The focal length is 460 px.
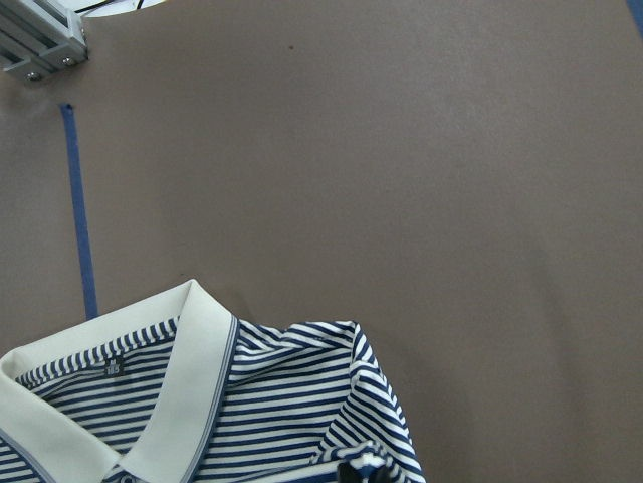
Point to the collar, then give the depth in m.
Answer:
[191,382], 0.302 m

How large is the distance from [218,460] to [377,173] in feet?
0.69

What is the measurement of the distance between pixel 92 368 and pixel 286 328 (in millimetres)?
140

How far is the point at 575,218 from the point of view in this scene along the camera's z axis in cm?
27.3

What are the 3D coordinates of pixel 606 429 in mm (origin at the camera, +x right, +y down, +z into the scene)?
(154, 102, 251)

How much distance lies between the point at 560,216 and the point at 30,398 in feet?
1.20

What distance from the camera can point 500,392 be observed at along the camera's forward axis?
0.27 meters

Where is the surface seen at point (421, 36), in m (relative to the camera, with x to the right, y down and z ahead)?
(0.067, -0.138, 0.315)

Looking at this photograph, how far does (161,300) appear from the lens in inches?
12.55

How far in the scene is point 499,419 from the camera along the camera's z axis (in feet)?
0.86

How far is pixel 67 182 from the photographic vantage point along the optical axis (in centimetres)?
35.8

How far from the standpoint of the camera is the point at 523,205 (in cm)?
28.1

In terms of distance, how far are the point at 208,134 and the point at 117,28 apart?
0.419ft

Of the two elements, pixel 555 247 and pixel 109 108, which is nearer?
pixel 555 247

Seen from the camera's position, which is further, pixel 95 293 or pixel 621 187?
pixel 95 293

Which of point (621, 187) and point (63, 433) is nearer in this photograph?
point (621, 187)

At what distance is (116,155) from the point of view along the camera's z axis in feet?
1.16

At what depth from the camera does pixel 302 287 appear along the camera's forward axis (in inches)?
11.96
